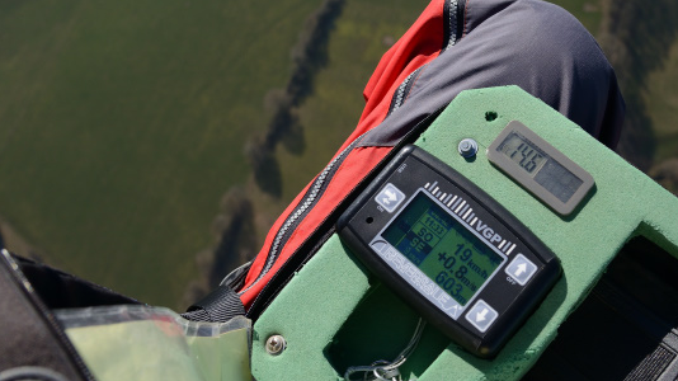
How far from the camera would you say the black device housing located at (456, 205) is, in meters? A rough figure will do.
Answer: Approximately 0.38 m.
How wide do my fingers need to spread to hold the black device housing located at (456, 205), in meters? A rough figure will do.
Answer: Maybe 0.07 m.
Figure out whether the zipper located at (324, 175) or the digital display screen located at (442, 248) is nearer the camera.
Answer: Should be the digital display screen.
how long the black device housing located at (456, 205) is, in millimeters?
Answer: Estimated 105 mm.
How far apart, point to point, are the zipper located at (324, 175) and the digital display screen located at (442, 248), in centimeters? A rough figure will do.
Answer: Approximately 13 cm.
